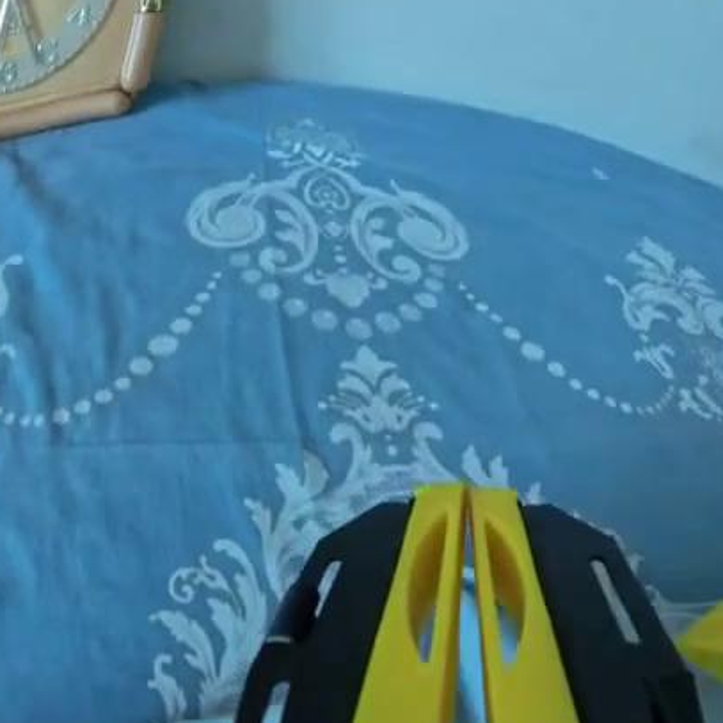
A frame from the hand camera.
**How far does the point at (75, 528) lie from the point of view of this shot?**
About 34.5 cm.

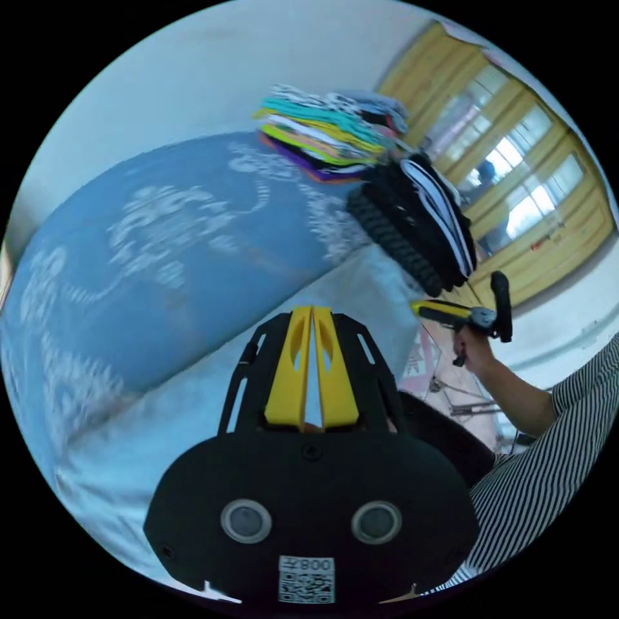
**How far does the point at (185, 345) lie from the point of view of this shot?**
About 30.8 cm.

